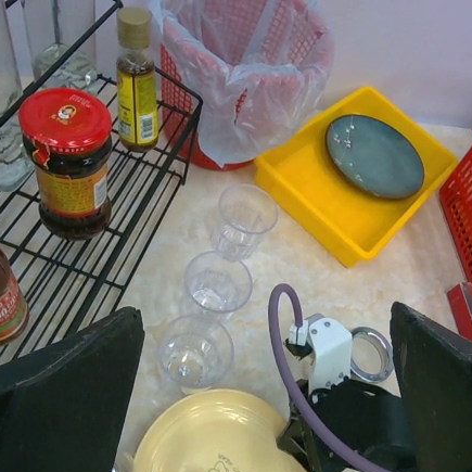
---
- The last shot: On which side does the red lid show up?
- left
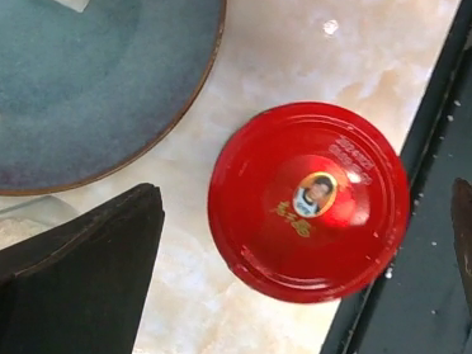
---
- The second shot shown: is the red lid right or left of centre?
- right
